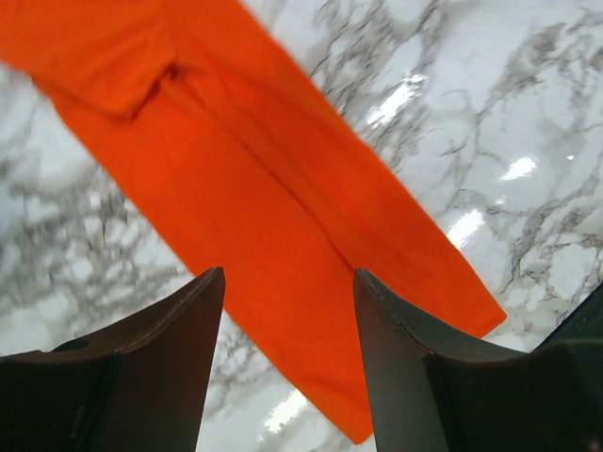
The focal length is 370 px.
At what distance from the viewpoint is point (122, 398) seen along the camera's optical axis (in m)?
0.068

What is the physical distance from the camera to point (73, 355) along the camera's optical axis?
64mm

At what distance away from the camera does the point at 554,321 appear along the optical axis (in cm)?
35.3

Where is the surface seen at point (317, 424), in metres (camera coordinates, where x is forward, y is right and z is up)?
(0.349, 0.012, -0.184)

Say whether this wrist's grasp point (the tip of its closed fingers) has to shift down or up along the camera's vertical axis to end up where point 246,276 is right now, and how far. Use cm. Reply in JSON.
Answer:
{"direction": "down", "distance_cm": 2.4}

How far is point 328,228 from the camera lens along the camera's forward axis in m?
0.345

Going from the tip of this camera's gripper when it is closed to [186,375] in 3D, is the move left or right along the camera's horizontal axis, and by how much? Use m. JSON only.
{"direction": "left", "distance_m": 0.026}

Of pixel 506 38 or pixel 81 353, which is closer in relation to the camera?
pixel 81 353

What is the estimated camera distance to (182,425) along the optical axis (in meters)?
0.100

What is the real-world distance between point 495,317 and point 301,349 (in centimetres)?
18.6

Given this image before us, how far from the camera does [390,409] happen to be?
0.090m

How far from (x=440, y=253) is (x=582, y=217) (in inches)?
5.77

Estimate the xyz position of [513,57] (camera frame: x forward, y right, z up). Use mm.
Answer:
(364, 208, 172)

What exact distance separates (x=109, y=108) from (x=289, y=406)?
13.02 inches

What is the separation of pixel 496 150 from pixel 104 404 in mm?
388

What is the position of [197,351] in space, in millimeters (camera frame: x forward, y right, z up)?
(112, -33, -37)

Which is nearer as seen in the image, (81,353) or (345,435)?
(81,353)

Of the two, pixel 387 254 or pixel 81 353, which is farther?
pixel 387 254

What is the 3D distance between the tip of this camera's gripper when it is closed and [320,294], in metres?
0.202

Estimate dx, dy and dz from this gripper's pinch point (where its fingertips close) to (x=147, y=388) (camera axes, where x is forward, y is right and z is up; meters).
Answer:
(-0.071, -0.027, -0.015)

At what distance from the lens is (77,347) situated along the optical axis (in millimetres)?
72

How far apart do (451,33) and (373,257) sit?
0.780 feet

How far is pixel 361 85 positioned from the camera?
362mm

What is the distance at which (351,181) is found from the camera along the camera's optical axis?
13.76 inches

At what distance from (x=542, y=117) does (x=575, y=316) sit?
0.650 feet
